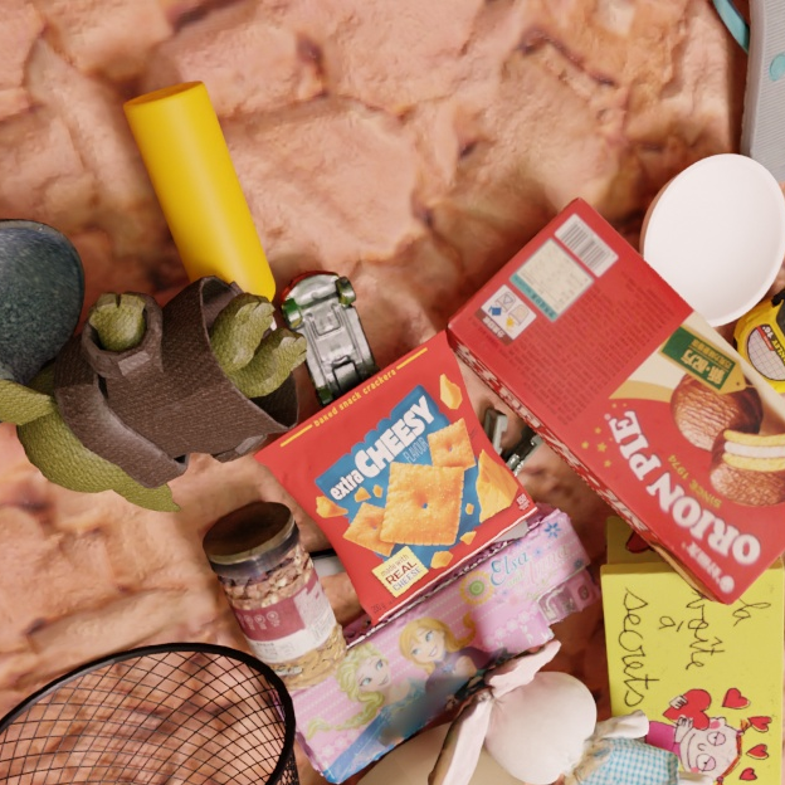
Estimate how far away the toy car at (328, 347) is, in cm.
67.2
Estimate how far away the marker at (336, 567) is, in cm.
74.1
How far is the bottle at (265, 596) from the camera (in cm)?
70.2
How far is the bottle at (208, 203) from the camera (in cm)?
61.7
